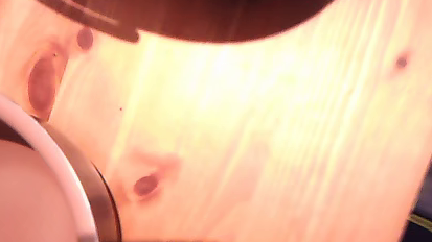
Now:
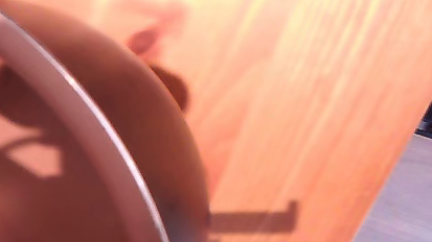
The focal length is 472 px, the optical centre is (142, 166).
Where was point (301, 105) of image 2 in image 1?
[281, 241]
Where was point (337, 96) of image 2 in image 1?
[311, 234]
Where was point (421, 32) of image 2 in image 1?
[377, 183]
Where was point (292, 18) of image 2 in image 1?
[265, 169]
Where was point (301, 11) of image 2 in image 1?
[273, 165]
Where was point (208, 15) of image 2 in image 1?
[198, 165]
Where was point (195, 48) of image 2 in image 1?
[188, 191]
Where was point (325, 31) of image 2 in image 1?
[294, 180]
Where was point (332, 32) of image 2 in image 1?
[300, 181]
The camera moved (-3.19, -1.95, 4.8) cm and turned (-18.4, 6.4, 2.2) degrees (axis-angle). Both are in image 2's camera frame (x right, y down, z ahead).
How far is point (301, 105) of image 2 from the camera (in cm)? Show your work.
In image 1: (281, 241)
Lens distortion: small
Corrected for the turn = (281, 241) rotated by (18.4, -6.4, -2.2) degrees = (225, 84)
Shift in x = 225 - 301 = -76 px
Pixels from centre = 225 - 142 = 83 px
Depth = (focal length * move right - pixels from centre * move ahead) / shift = (472 * (-3.19) - 83 * 4.8) / (-76) = (-1505.68 - 398.4) / (-76) = -1904.08 / (-76) = 25.1 cm
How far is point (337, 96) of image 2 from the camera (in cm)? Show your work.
In image 1: (311, 234)
Lens distortion: small
Corrected for the turn = (311, 234) rotated by (18.4, -6.4, -2.2) degrees = (254, 76)
Shift in x = 254 - 337 = -83 px
Pixels from centre = 254 - 142 = 112 px
Depth = (focal length * move right - pixels from centre * move ahead) / shift = (472 * (-3.19) - 112 * 4.8) / (-83) = (-1505.68 - 537.6) / (-83) = -2043.28 / (-83) = 24.6 cm
